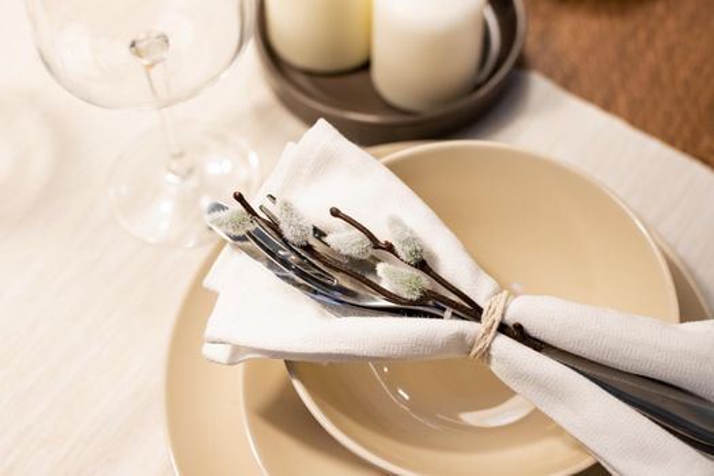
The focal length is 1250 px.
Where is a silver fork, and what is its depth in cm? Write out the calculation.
Position in the image: (310, 274)
Edge pixels: (210, 225), (441, 314)
Span in pixels = √((441 − 210)² + (314 − 225)²) = 248 px
Actual span ≈ 9.5 cm
Depth = focal length × actual span ÷ span in pixels = 1250 × 9.5 ÷ 248 = 47.9 cm
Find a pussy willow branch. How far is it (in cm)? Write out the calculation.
Position in the image: (382, 290)
Edge pixels: (233, 195), (540, 344)
Span in pixels = √((540 − 233)² + (344 − 195)²) = 341 px
Actual span ≈ 12.9 cm
Depth = focal length × actual span ÷ span in pixels = 1250 × 12.9 ÷ 341 = 47.3 cm
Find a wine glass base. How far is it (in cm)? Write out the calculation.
Position in the image: (178, 193)
Edge pixels: (113, 210), (256, 155)
Span in pixels = √((256 − 113)² + (210 − 155)²) = 153 px
Actual span ≈ 7.6 cm
Depth = focal length × actual span ÷ span in pixels = 1250 × 7.6 ÷ 153 = 62.1 cm
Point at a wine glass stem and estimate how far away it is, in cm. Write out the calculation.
Position in the image: (167, 125)
Edge pixels: (154, 64), (181, 181)
Span in pixels = √((181 − 154)² + (181 − 64)²) = 120 px
Actual span ≈ 5.8 cm
Depth = focal length × actual span ÷ span in pixels = 1250 × 5.8 ÷ 120 = 60.4 cm
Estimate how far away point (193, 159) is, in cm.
62.9
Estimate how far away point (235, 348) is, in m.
0.480
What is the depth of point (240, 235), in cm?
48.7
